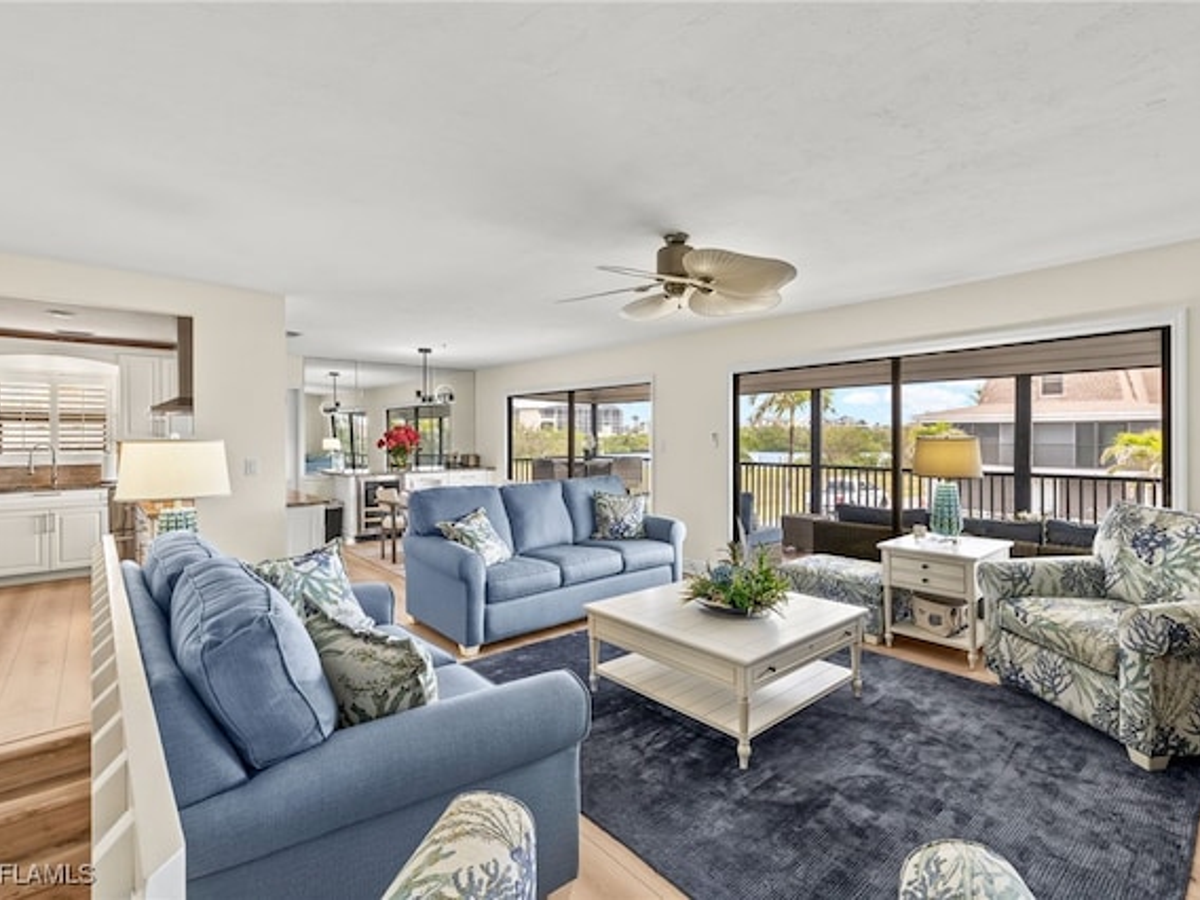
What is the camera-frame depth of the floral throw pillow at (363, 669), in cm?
152.1
